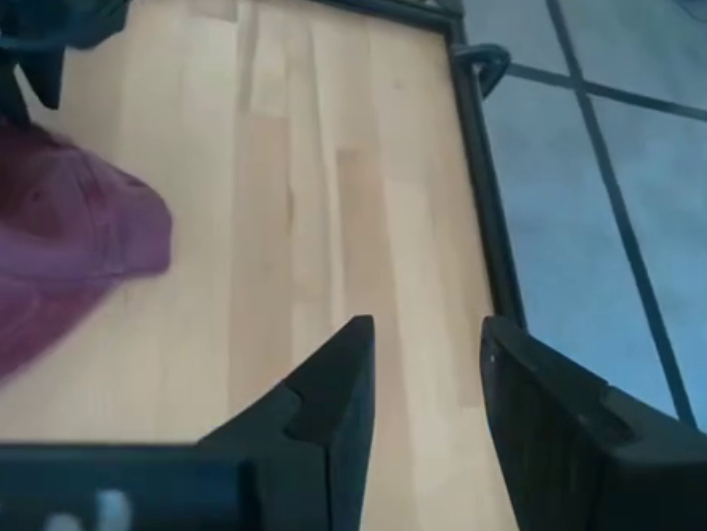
At what distance from the camera does pixel 87,121 appear?
43.0 centimeters.
Is pixel 472,201 more in the foreground than pixel 536,382? True or false?
False.
What's farther from the viewpoint: pixel 18,385 or pixel 47,114?
Pixel 47,114.
